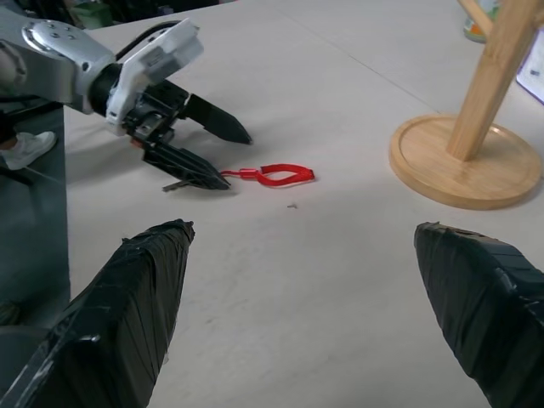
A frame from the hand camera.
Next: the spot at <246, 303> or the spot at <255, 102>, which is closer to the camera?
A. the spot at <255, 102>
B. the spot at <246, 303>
B. the spot at <246, 303>

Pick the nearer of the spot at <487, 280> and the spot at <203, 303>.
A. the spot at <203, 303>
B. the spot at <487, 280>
B. the spot at <487, 280>

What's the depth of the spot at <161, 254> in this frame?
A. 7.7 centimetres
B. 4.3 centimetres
A. 7.7 centimetres

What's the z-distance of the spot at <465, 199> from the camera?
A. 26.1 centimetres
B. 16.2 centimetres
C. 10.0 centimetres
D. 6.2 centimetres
A. 26.1 centimetres

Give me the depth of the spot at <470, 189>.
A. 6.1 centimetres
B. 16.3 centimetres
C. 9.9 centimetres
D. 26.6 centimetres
D. 26.6 centimetres

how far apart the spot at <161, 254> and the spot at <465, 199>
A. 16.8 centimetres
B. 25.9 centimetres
B. 25.9 centimetres

